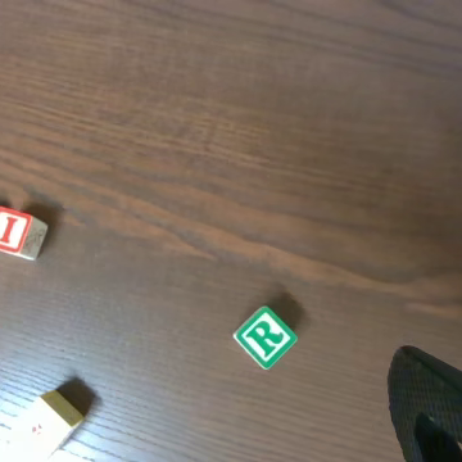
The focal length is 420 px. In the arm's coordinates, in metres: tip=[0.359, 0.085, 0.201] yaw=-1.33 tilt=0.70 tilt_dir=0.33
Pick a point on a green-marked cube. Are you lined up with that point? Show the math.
Green-marked cube: at (266, 338)
Spot straight below the gripper: (207, 355)
Gap right in the picture ≈ 0.039 m
Gap up in the picture ≈ 0.012 m
Picture right, in the arm's axes = (cos(yaw), sin(yaw)) = (cos(-1.33), sin(-1.33)) = (0.238, -0.971)
Picture up, in the arm's axes = (-sin(yaw), cos(yaw)) = (0.971, 0.238)
Move = gap right × picture right + gap up × picture up = 0.039 × (0.238, -0.971) + 0.012 × (0.971, 0.238) = (0.021, -0.035) m
Target = tip + move = (0.359, 0.085) + (0.021, -0.035) = (0.380, 0.050) m
Distance to move = √(0.021² + (-0.035)²) = 0.041 m
Lined up (within 0.02 m)? 0.041 ≥ 0.02, so no
